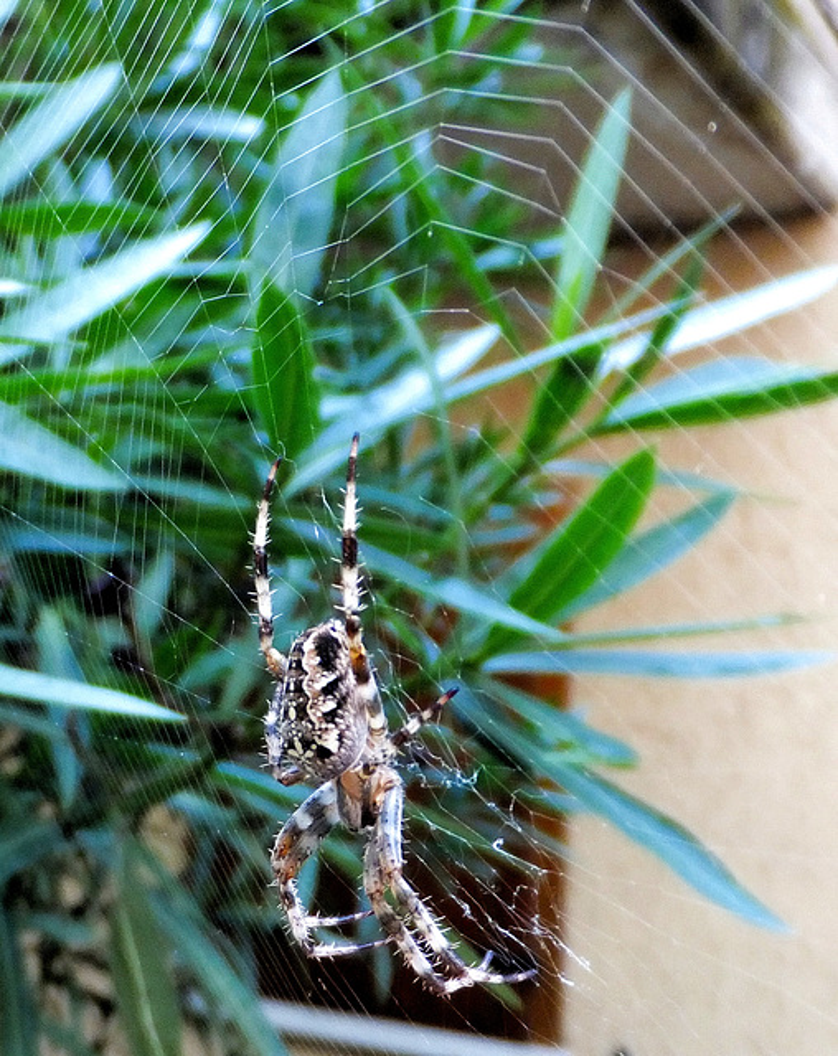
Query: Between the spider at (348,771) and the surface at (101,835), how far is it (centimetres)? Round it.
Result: Roughly 2 cm.
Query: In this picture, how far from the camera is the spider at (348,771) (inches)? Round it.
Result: Roughly 5 in.
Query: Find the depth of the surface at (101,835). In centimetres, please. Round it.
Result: Roughly 12 cm.
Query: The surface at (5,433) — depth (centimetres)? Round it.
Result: Roughly 10 cm.
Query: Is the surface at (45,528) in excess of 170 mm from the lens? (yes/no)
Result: No.
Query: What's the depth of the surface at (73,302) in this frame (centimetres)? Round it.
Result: Roughly 10 cm.
